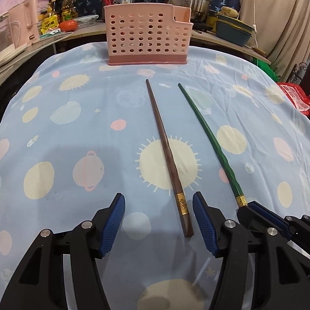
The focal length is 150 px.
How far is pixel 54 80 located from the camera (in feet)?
0.80

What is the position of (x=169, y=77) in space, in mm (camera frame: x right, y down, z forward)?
(27, -142, 252)

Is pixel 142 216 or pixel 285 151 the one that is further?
pixel 285 151

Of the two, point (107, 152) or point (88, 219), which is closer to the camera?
point (88, 219)

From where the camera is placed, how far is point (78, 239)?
6.2cm

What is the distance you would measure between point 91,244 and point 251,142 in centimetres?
21.6

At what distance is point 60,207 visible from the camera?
4.65 inches

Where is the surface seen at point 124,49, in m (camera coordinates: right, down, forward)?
(-0.067, -0.229, 0.264)

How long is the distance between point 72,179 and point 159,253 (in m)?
0.11

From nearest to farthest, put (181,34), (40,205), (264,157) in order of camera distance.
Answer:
1. (40,205)
2. (264,157)
3. (181,34)

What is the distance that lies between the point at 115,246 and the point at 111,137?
0.380ft

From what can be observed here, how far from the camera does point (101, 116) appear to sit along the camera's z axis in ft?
0.61

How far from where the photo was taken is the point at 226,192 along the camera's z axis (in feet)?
0.46

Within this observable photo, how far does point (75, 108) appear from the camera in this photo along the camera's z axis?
19.3 cm

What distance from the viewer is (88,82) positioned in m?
0.23

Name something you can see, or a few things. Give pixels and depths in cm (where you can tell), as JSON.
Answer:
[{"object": "tomato", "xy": [67, 25]}, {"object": "blue cloth", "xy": [64, 133], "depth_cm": 16.7}, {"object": "brown chopstick", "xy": [167, 153], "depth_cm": 16.0}, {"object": "pink basket", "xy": [147, 35], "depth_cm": 24.1}]

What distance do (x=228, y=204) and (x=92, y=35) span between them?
2.440ft

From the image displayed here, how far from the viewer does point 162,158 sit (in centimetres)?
15.8
